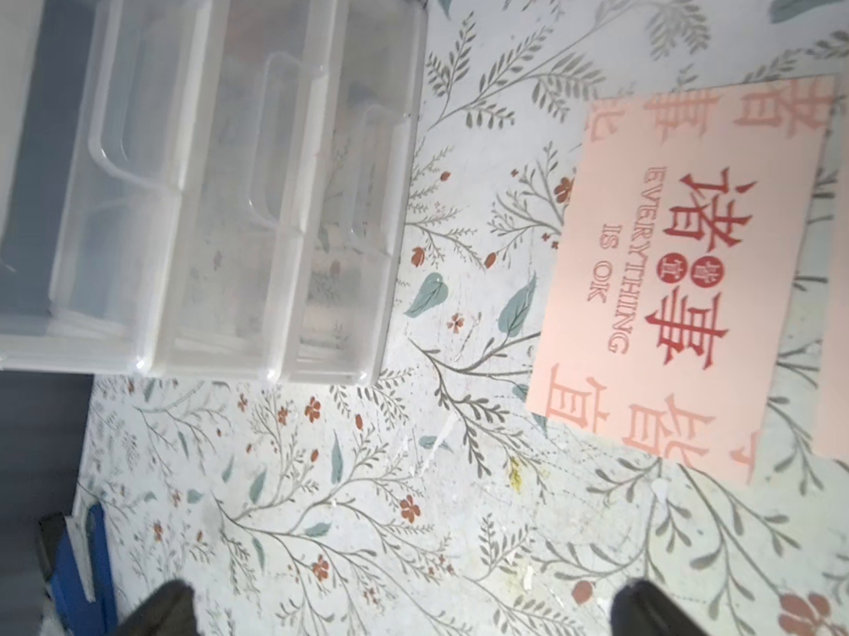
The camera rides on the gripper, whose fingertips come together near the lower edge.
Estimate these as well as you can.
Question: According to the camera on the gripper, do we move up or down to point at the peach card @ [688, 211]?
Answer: The answer is up.

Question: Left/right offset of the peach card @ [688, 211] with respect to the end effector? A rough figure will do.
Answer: Roughly 11 centimeters right.

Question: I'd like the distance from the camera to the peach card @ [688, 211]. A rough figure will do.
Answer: 21 centimeters, roughly.

